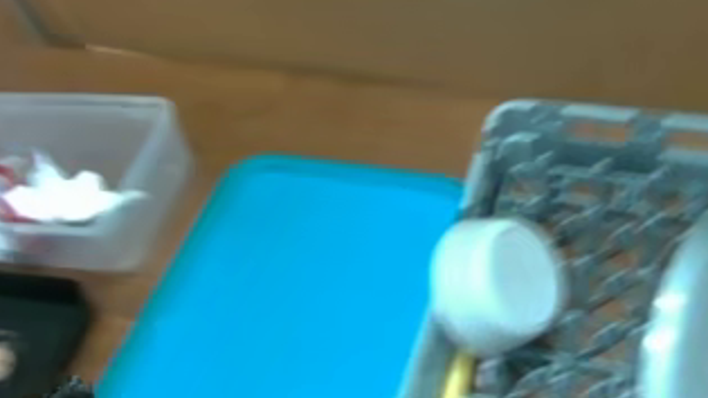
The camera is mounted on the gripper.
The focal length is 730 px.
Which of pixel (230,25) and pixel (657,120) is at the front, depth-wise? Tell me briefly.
Pixel (657,120), by the look of it.
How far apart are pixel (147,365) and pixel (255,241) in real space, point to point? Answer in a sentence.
That's roughly 16.2 cm.
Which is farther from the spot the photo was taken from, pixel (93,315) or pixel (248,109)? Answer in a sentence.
I'd go with pixel (248,109).
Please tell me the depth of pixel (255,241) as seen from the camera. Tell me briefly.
81.3 cm or so.
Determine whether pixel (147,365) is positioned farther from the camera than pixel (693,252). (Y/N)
Y.
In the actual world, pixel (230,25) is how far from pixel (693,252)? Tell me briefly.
Best guess: 65.3 cm.
